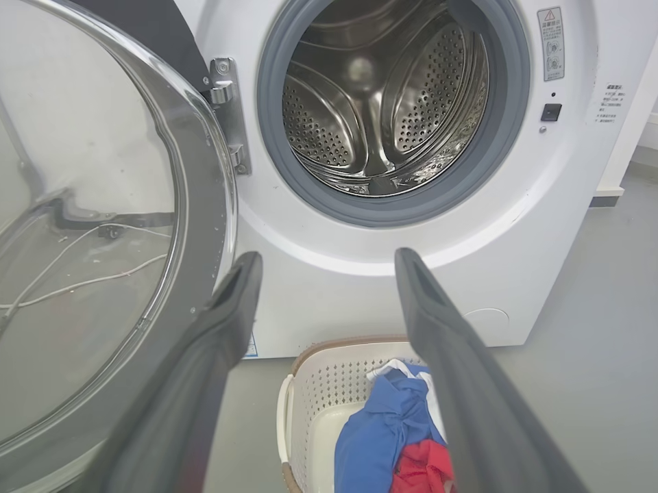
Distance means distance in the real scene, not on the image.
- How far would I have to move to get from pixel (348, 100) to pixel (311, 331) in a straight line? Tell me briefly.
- approx 521 millimetres
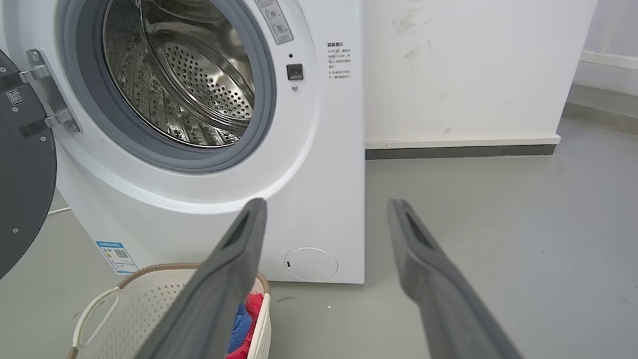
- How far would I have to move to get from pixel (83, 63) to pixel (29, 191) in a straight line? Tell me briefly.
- approx 224 millimetres
